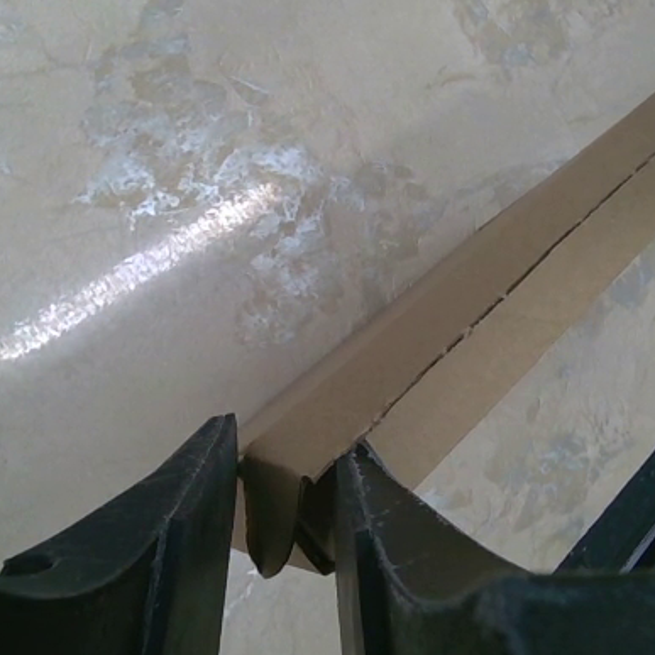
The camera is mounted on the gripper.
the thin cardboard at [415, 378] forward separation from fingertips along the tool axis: 1.2cm
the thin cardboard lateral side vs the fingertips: Right
